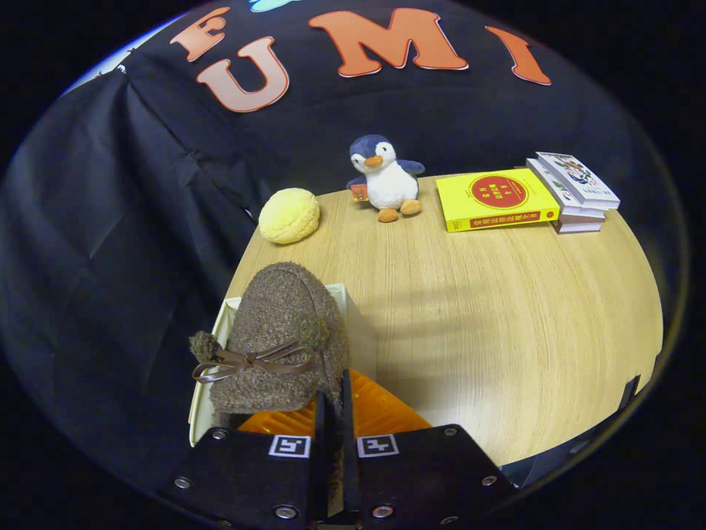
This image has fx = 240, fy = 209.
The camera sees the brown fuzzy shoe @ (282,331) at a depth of 0.126 meters.
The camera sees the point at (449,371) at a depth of 0.311 meters.
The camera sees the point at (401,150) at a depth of 0.620 meters.
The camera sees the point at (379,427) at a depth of 0.075 meters.
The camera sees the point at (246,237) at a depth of 0.989 meters.
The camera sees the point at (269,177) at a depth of 0.835 meters.
